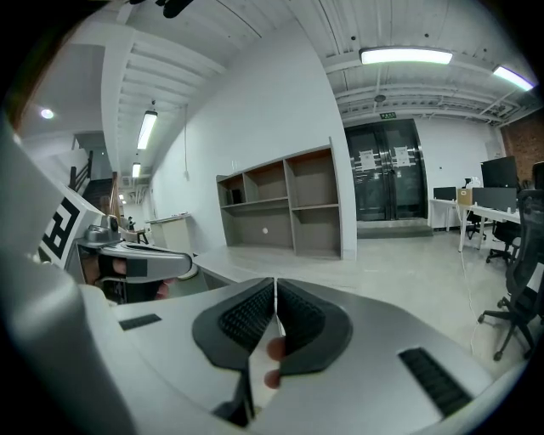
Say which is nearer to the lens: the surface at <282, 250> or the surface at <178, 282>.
The nearer one is the surface at <282, 250>.
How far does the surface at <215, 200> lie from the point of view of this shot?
Its depth is about 49.3 inches.
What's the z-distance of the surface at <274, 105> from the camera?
29.7 inches or so.
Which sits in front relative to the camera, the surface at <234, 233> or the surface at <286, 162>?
That would be the surface at <286, 162>.
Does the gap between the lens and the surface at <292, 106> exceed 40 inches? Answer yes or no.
No.
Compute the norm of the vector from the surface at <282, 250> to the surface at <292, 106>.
Straight line: 37.5 inches.
